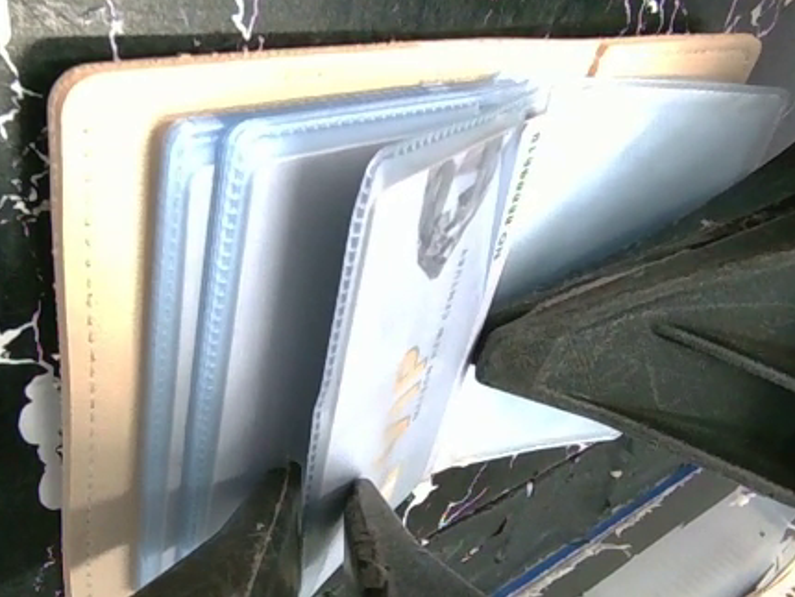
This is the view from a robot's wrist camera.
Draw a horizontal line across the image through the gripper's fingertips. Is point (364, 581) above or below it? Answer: below
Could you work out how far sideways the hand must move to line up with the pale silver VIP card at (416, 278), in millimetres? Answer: right 17
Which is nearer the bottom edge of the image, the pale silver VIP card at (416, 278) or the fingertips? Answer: the fingertips
